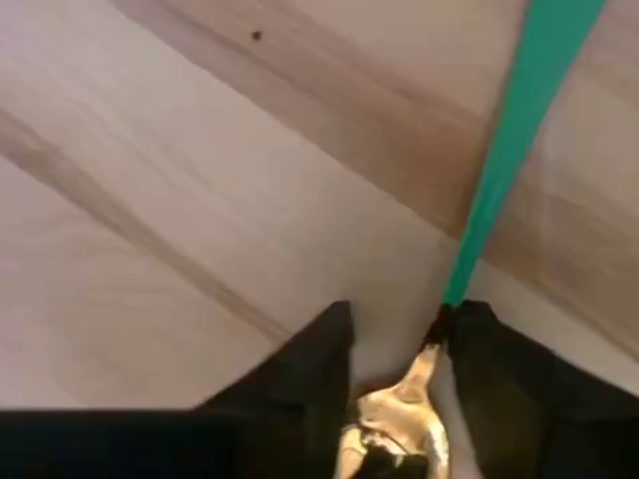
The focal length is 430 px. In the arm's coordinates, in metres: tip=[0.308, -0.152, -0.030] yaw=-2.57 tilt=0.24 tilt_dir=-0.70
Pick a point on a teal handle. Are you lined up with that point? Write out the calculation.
Teal handle: at (559, 20)
Where the gripper would land: (406, 318)
Offset right in the image ≈ 0.028 m
Offset up in the image ≈ 0.063 m
Image right, in the arm's axes = (cos(yaw), sin(yaw)) = (cos(-2.57), sin(-2.57)) = (-0.841, -0.541)
Image up, in the arm's axes = (-sin(yaw), cos(yaw)) = (0.541, -0.841)
Move = offset right × image right + offset up × image up = 0.028 × (-0.841, -0.541) + 0.063 × (0.541, -0.841) = (0.011, -0.068) m
Target = tip + move = (0.308, -0.152) + (0.011, -0.068) = (0.319, -0.220) m
Distance to move = √(0.011² + (-0.068)²) = 0.069 m
Lined up (within 0.02 m)? 0.069 ≥ 0.02, so no
